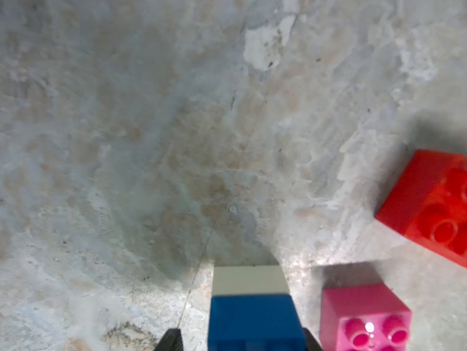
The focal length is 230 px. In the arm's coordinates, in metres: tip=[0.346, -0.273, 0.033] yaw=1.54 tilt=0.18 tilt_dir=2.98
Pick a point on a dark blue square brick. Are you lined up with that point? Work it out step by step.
Dark blue square brick: at (253, 330)
Spot straight below the gripper: (235, 338)
Gap right in the picture ≈ 0.006 m
Gap up in the picture ≈ 0.014 m
Picture right, in the arm's axes = (cos(yaw), sin(yaw)) = (cos(1.54), sin(1.54)) = (0.031, 1.000)
Picture up, in the arm's axes = (-sin(yaw), cos(yaw)) = (-1.000, 0.031)
Move = gap right × picture right + gap up × picture up = 0.006 × (0.031, 1.000) + 0.014 × (-1.000, 0.031) = (-0.014, 0.006) m
Target = tip + move = (0.346, -0.273) + (-0.014, 0.006) = (0.332, -0.267) m
Distance to move = √((-0.014)² + 0.006²) = 0.015 m
Lined up (within 0.02 m)? 0.015 < 0.02, so yes
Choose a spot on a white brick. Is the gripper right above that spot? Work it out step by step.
White brick: at (247, 280)
Spot straight below the gripper: (235, 338)
Gap right in the picture ≈ 0.006 m
Gap up in the picture ≈ 0.016 m
Picture right, in the arm's axes = (cos(yaw), sin(yaw)) = (cos(1.54), sin(1.54)) = (0.031, 1.000)
Picture up, in the arm's axes = (-sin(yaw), cos(yaw)) = (-1.000, 0.031)
Move = gap right × picture right + gap up × picture up = 0.006 × (0.031, 1.000) + 0.016 × (-1.000, 0.031) = (-0.016, 0.006) m
Target = tip + move = (0.346, -0.273) + (-0.016, 0.006) = (0.330, -0.267) m
Distance to move = √((-0.016)² + 0.006²) = 0.017 m
Lined up (within 0.02 m)? 0.017 < 0.02, so yes
